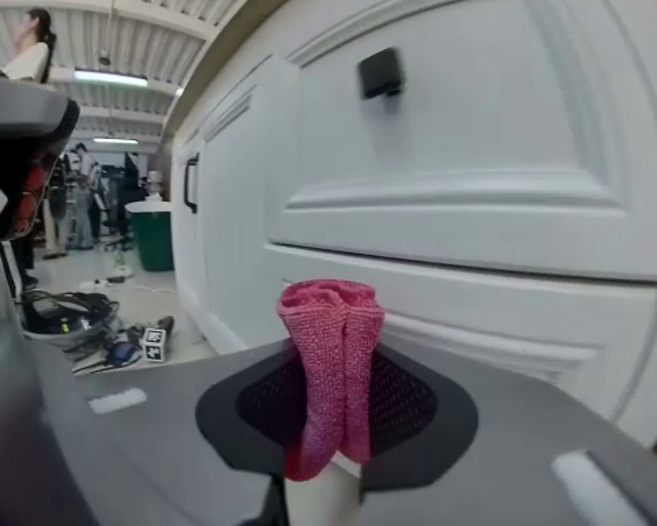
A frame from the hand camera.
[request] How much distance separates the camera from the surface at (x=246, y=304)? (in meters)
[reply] About 0.274 meters.
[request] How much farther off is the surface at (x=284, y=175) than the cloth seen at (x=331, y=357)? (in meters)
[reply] About 0.095 meters.
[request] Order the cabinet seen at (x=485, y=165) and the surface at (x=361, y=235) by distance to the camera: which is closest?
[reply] The cabinet seen at (x=485, y=165).
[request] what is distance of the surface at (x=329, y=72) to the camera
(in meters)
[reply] About 0.130 meters.
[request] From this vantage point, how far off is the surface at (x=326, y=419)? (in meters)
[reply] About 0.089 meters.
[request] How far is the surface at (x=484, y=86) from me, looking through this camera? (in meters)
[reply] About 0.069 meters.
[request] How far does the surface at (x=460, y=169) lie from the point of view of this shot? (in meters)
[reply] About 0.089 meters.
